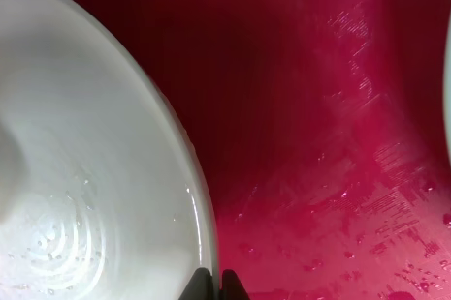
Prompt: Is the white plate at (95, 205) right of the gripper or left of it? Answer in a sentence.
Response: Horizontally, the white plate at (95, 205) is offset from the gripper to the left.

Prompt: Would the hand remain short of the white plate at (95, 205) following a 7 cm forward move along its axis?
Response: no

